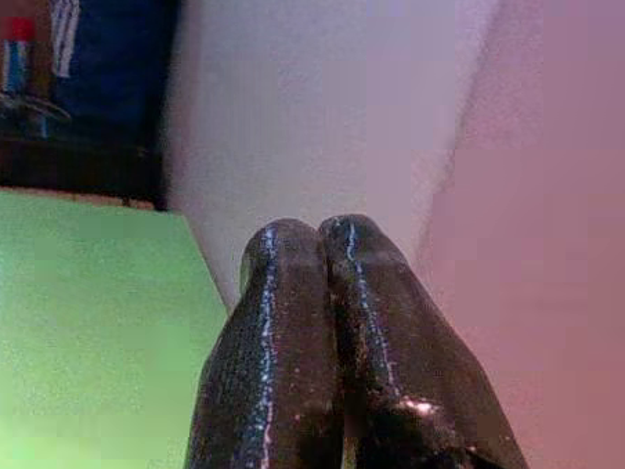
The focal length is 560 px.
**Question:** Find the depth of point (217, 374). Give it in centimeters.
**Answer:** Somewhere near 6.3 centimeters.

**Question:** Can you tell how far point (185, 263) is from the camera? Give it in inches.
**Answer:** Around 27.5 inches.

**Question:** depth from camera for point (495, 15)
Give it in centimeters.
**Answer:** It's about 25.1 centimeters away.

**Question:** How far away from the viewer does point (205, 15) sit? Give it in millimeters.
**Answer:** It's roughly 841 millimeters from the lens.

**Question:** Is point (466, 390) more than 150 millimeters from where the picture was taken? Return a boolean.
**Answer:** False

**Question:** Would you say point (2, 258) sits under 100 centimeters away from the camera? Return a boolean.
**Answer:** True

